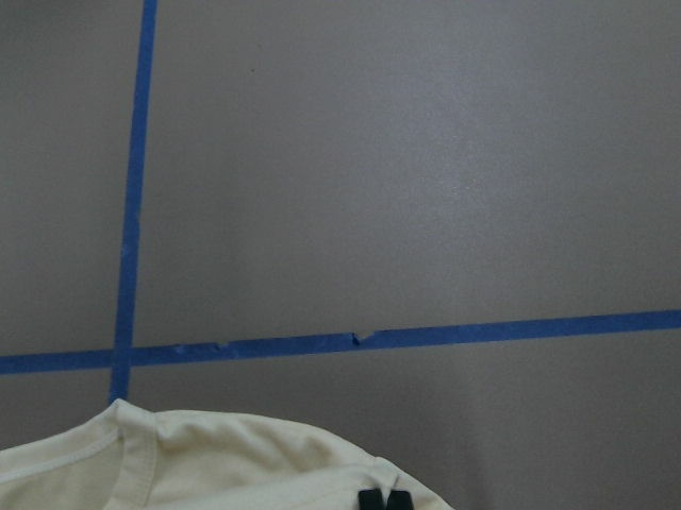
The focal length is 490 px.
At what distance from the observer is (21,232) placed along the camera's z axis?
0.295 meters

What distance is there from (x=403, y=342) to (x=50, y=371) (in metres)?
0.193

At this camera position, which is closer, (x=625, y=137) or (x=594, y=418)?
(x=594, y=418)

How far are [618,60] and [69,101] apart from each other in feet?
1.205

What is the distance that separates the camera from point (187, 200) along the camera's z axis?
0.984 feet

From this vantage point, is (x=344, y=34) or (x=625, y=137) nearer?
(x=625, y=137)

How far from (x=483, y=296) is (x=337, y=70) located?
0.177m

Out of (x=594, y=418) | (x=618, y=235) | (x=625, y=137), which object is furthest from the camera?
(x=625, y=137)

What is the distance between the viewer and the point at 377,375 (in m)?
0.262

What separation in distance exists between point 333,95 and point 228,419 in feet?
0.686

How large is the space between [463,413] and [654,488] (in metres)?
0.098

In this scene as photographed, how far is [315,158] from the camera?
0.308 metres

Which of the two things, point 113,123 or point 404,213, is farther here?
point 113,123

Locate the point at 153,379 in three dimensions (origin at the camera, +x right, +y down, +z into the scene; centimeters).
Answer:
(-10.1, 6.8, 26.4)

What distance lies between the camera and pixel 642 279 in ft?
0.909

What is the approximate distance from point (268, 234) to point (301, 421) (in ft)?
0.352

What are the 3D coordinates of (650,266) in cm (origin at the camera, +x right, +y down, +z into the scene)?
(17.6, 0.7, 28.0)

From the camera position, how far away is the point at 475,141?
12.18 inches

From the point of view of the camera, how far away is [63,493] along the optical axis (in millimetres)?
243

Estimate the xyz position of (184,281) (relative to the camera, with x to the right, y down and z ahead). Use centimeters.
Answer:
(-9.0, 1.6, 28.3)

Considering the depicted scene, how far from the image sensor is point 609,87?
321 millimetres

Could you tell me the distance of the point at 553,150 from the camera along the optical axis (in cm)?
30.6

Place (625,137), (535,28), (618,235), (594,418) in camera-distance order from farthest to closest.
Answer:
1. (535,28)
2. (625,137)
3. (618,235)
4. (594,418)
